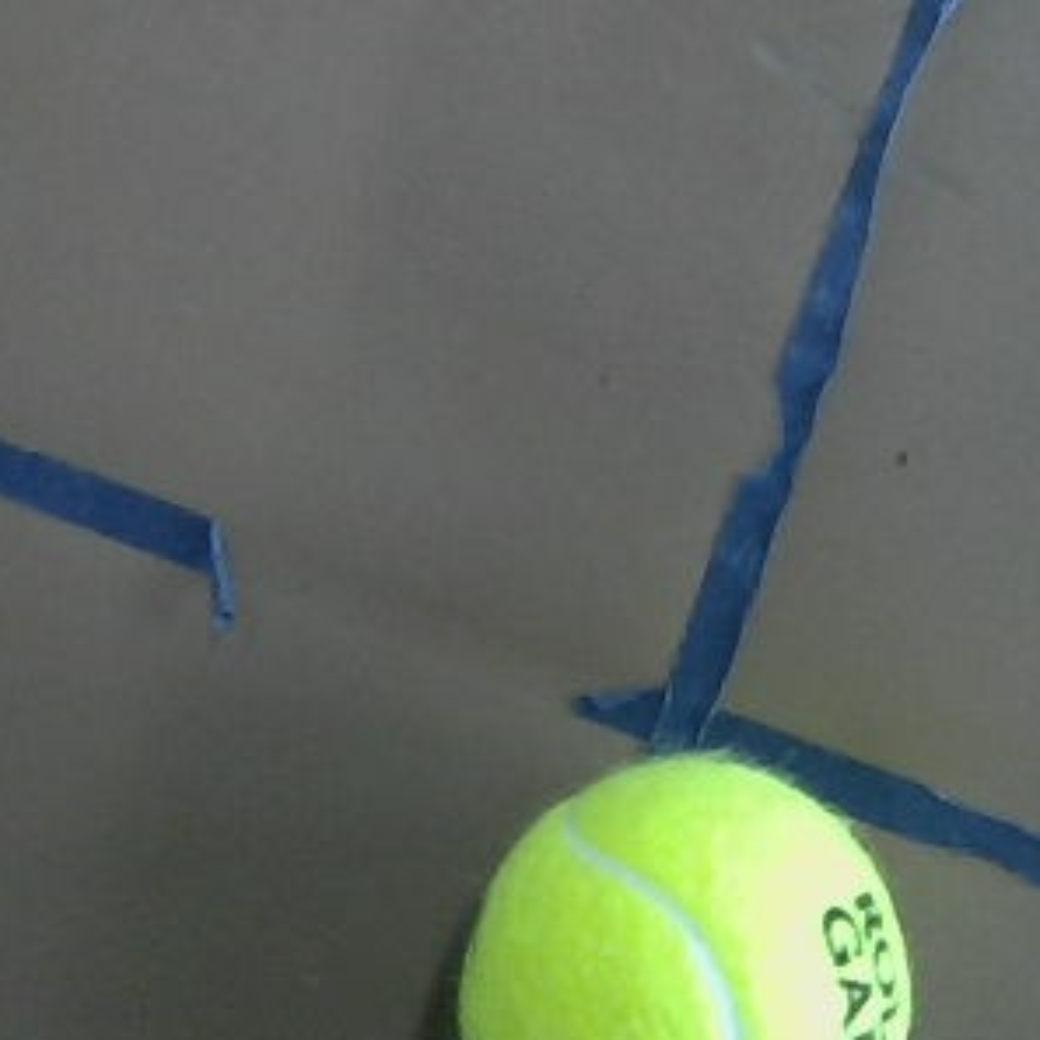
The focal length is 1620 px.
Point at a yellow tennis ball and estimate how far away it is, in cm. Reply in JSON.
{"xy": [684, 975], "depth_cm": 22.2}
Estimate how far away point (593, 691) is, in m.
0.289
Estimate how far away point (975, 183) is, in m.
0.292
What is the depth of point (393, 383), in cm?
29.5
